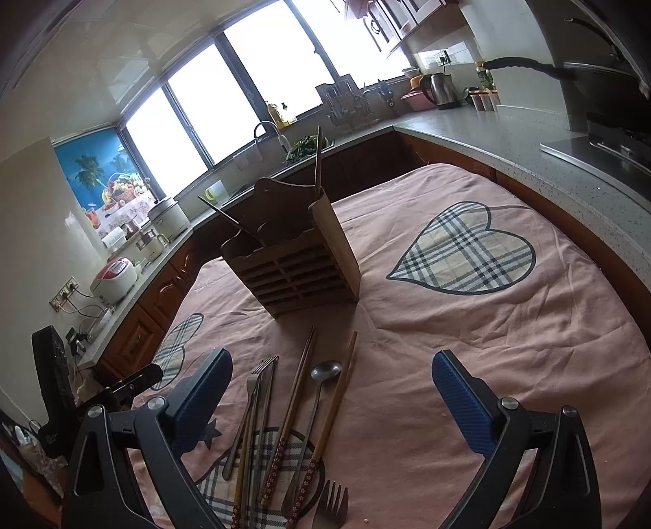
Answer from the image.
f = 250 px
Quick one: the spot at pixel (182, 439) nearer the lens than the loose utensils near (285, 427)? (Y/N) Y.
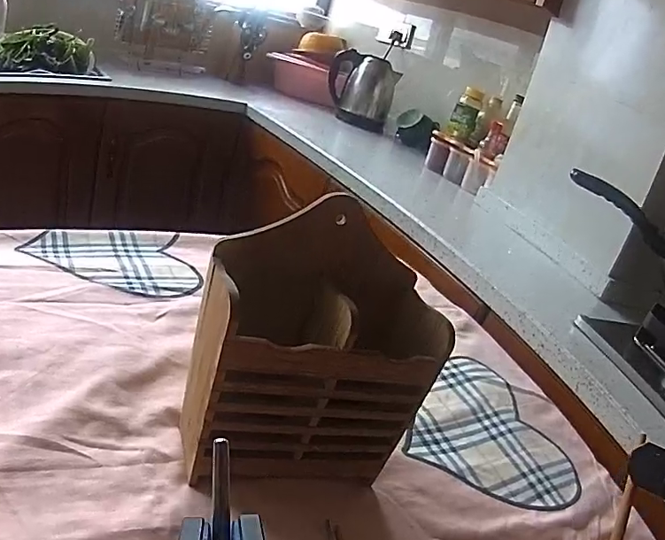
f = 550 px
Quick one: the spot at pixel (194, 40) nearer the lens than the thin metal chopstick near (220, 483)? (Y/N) N.
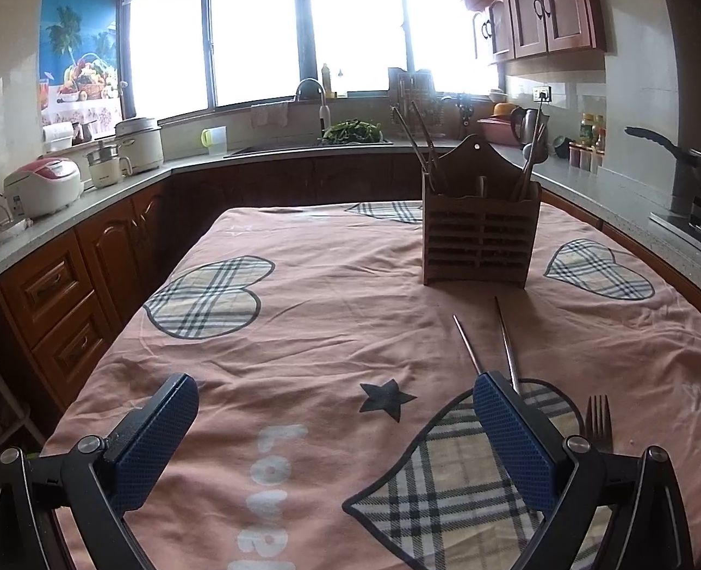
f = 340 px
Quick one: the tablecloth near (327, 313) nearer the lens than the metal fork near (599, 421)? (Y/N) N.
